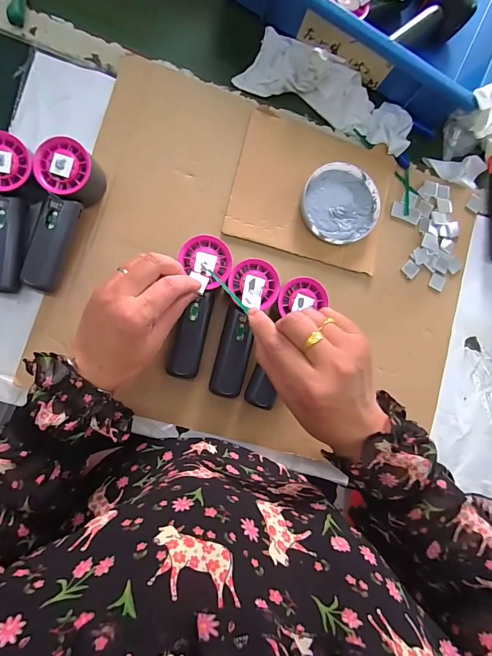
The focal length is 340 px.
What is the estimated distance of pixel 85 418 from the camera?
0.30 m

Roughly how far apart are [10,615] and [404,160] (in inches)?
22.56

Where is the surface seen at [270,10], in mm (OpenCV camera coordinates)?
(31, -406, 439)

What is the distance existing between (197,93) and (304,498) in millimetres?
474

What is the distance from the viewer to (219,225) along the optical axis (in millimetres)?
426

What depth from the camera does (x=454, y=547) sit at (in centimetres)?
28.9

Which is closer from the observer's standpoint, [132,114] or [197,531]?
[197,531]

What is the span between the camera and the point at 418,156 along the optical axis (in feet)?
1.62

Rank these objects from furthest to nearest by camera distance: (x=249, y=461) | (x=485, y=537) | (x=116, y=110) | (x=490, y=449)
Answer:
(x=490, y=449) > (x=116, y=110) > (x=249, y=461) > (x=485, y=537)

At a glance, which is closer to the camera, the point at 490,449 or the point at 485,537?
the point at 485,537

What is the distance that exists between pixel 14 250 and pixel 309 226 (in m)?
0.34

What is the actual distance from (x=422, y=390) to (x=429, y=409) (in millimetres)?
27

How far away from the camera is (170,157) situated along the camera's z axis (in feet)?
1.39

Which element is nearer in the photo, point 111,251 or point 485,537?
point 485,537

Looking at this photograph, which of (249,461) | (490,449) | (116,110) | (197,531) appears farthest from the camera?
(490,449)

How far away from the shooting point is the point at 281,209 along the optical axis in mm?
441

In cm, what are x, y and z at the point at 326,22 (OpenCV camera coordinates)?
(10.1, -38.5, 43.3)

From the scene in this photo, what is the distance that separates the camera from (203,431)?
1.355 feet

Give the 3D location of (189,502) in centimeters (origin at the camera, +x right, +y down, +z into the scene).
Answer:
(-3.7, 11.4, 22.4)

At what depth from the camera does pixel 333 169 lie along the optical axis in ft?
1.45

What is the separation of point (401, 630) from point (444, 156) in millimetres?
551

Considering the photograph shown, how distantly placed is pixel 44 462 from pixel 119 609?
0.18 meters

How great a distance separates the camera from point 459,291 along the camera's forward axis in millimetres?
479
